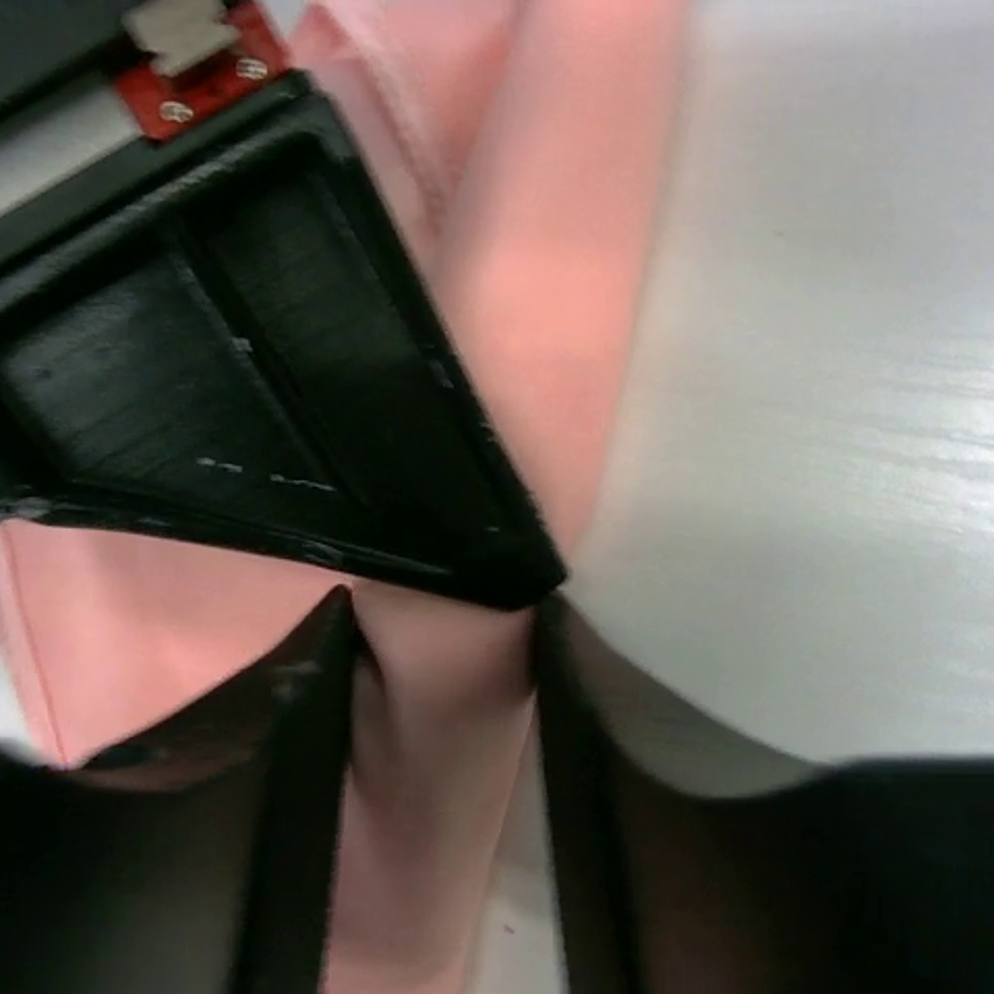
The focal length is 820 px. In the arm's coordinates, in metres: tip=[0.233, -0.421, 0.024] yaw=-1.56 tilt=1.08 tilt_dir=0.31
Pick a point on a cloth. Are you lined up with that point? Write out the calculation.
Cloth: at (508, 119)
Going straight down, the gripper lands at: (439, 602)
Offset right in the picture ≈ 0.017 m
Offset up in the picture ≈ 0.089 m
Picture right, in the arm's axes = (cos(yaw), sin(yaw)) = (cos(-1.56), sin(-1.56)) = (0.011, -1.000)
Picture up, in the arm's axes = (-sin(yaw), cos(yaw)) = (1.000, 0.011)
Move = offset right · picture right + offset up · picture up = 0.017 · (0.011, -1.000) + 0.089 · (1.000, 0.011) = (0.089, -0.016) m
New position = tip + move = (0.233, -0.421) + (0.089, -0.016) = (0.322, -0.437) m
Length of the move = √(0.089² + (-0.016)²) = 0.090 m
Lined up (within 0.02 m)? 0.090 ≥ 0.02, so no
